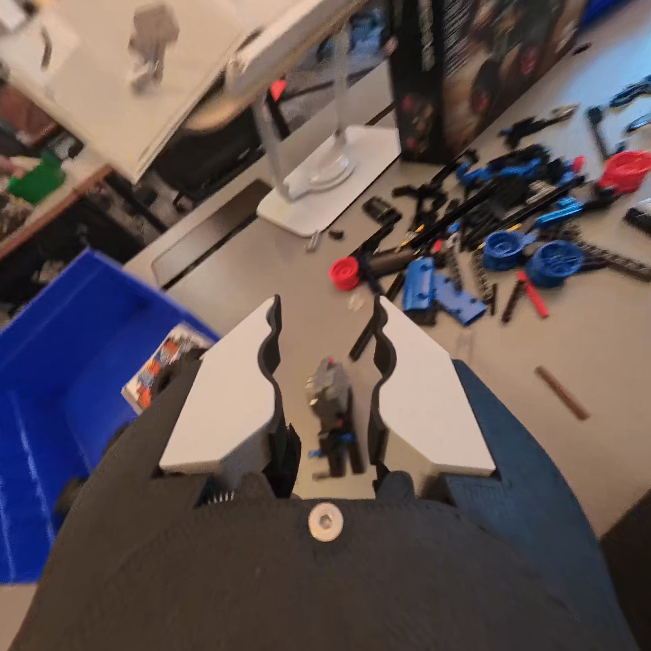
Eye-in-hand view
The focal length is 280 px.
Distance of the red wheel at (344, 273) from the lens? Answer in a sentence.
The scene depth at the red wheel at (344, 273) is 305 mm.

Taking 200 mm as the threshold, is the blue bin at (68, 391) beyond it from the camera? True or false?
True

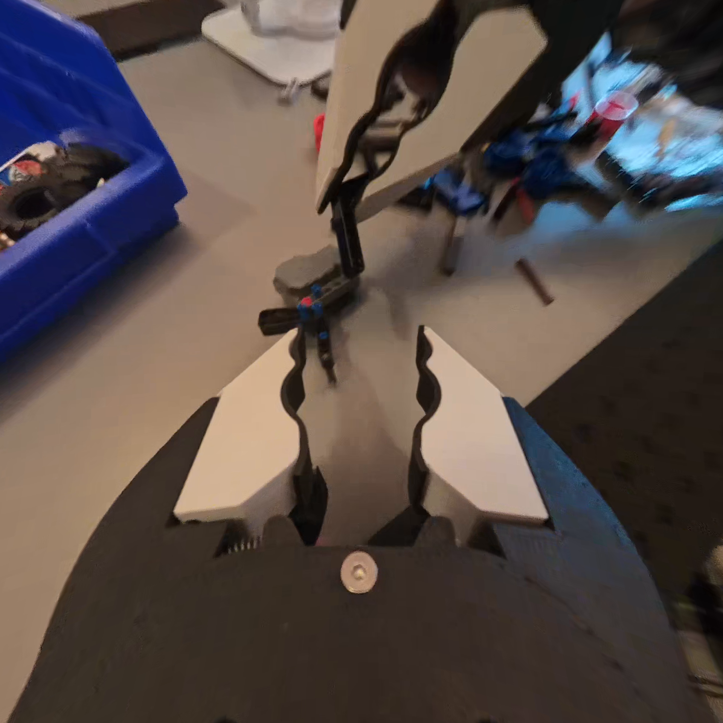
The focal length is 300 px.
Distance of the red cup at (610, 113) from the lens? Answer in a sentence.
The scene depth at the red cup at (610, 113) is 276 mm.

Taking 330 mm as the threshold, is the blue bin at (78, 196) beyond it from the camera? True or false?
False

